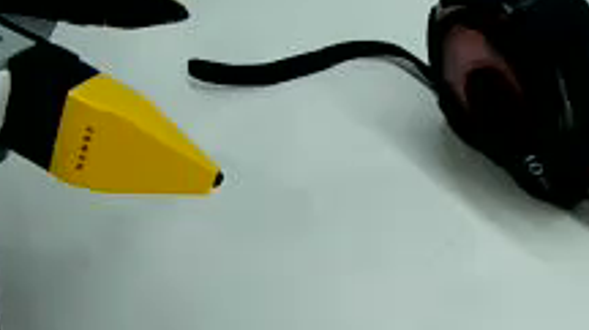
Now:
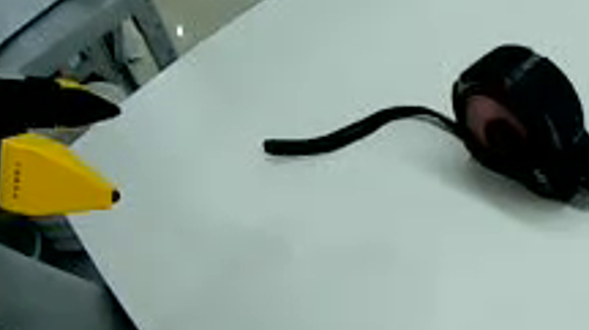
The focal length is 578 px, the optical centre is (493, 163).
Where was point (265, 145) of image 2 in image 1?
[190, 66]
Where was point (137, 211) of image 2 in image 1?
hidden
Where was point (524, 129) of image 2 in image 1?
[520, 85]
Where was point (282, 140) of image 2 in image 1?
[211, 62]
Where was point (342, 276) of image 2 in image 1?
[229, 256]
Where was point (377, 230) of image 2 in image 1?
[294, 200]
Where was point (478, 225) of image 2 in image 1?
[433, 218]
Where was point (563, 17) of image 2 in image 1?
out of view
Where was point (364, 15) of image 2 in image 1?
out of view
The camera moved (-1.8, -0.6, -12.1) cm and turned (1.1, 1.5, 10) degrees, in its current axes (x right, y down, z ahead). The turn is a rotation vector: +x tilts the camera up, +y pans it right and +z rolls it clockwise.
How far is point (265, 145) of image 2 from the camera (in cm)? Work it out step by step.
In image 1: (190, 66)
Lens distortion: too large to triangulate
Depth by eye ~ 43.7 cm
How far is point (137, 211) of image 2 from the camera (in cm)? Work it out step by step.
In image 1: hidden, so can't triangulate
Depth by eye ~ 41.6 cm
